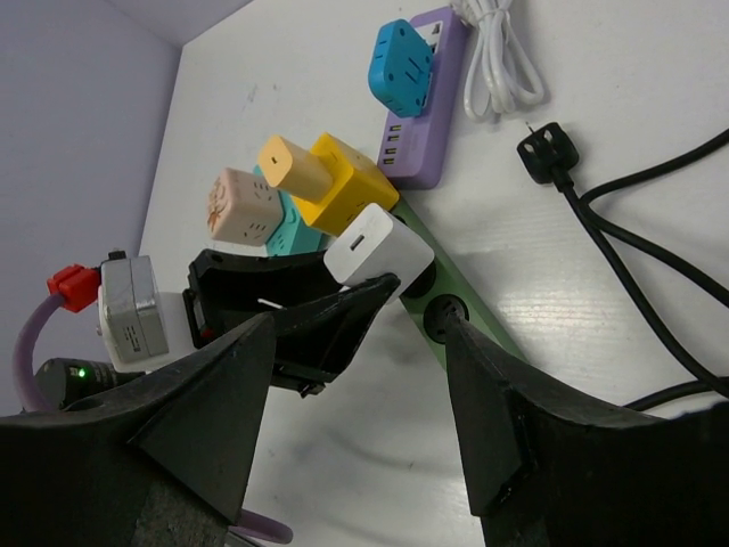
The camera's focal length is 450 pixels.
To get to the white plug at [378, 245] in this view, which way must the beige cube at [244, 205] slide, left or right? Right.
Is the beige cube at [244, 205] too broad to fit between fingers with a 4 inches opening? No.
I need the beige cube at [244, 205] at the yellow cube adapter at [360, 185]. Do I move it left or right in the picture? Right.
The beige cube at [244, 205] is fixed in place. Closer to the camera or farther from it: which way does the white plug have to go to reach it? Farther.
